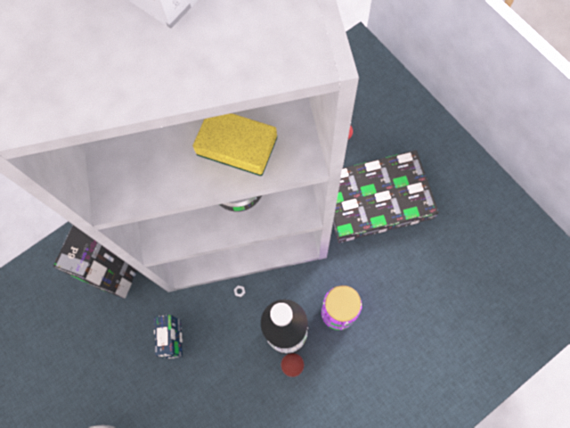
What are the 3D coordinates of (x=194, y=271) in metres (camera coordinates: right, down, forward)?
(-0.179, 0.114, 1.082)

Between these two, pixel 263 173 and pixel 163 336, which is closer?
pixel 263 173

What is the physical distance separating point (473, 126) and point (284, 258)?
1.698ft

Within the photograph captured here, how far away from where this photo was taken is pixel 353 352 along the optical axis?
1.041 m

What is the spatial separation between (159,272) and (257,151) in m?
0.415

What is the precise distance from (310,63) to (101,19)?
19.1 centimetres

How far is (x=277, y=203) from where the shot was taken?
0.889 metres

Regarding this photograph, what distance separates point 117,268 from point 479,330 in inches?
27.20

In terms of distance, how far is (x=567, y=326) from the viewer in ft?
3.420

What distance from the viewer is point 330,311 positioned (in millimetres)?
937

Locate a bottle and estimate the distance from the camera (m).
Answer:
(284, 327), 0.805 m

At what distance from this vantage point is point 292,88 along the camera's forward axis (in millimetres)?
459

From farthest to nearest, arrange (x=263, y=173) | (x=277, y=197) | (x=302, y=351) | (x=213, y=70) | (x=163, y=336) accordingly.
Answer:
(x=302, y=351), (x=163, y=336), (x=277, y=197), (x=263, y=173), (x=213, y=70)

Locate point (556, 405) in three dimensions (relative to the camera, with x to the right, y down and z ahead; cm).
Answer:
(86.2, 60.7, 173.9)

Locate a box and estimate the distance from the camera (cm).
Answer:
[382,196], 108.8 cm

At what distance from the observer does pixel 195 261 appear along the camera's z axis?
1.088m

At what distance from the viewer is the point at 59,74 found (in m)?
0.470

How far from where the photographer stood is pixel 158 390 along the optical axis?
1.031m
